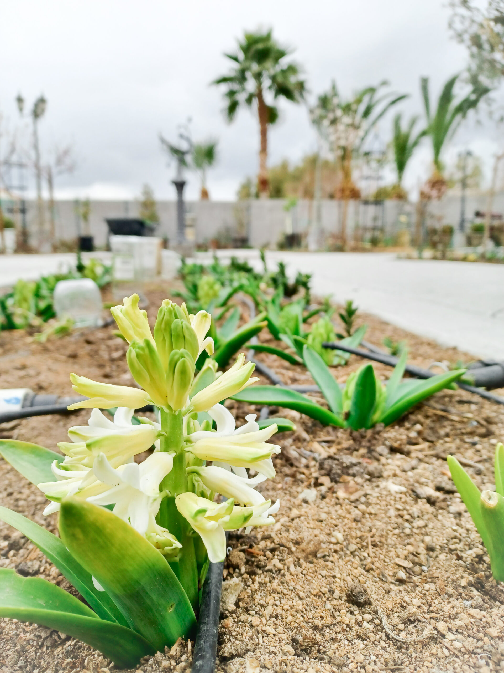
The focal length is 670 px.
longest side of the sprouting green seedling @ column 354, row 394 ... 0.235 meters
